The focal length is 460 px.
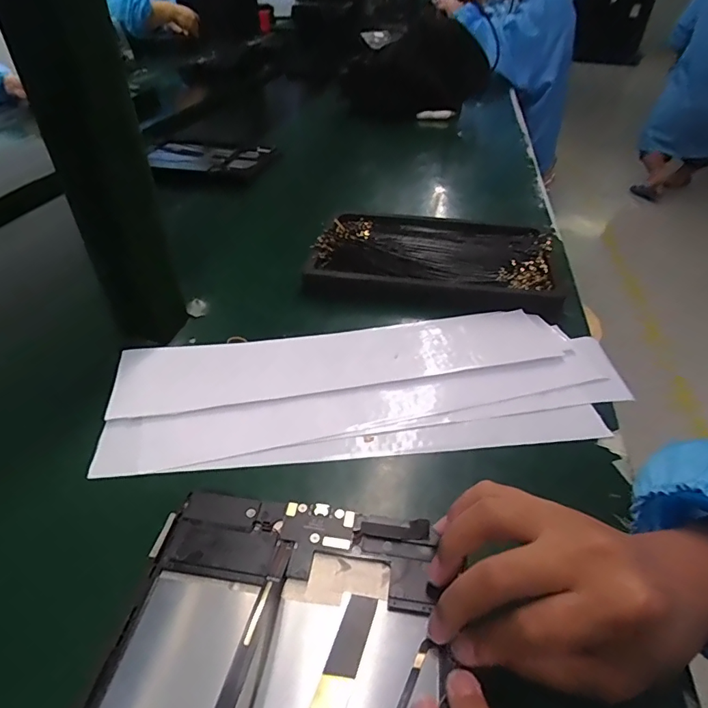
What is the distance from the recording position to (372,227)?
52.1 centimetres

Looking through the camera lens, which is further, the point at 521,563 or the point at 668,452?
the point at 668,452

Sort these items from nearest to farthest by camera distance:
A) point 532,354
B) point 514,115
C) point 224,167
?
1. point 532,354
2. point 224,167
3. point 514,115

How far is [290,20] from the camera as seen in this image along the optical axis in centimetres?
216.2

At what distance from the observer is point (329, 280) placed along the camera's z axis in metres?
0.431

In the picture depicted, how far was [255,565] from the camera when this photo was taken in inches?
8.65

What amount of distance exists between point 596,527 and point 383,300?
0.910ft

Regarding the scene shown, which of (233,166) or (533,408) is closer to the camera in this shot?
(533,408)

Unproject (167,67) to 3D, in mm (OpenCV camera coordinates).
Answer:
(-643, -987, 1578)

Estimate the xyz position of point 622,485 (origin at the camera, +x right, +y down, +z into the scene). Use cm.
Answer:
(16.8, 8.2, 28.6)

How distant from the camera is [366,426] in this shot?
319 mm

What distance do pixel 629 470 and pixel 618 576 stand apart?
0.146 metres

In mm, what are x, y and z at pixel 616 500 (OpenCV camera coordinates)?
(160, 90, 279)

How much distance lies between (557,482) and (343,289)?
241 millimetres

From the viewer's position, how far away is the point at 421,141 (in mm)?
1006

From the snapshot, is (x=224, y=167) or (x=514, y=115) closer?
(x=224, y=167)

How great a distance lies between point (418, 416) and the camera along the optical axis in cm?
32.4

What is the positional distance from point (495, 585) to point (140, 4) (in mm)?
1835

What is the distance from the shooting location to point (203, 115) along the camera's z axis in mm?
1942

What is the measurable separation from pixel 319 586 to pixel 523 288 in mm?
318

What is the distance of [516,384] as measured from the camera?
0.349m

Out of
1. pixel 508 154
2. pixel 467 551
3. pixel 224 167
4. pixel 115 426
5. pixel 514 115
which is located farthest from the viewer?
pixel 514 115

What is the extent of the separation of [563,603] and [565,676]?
33 millimetres
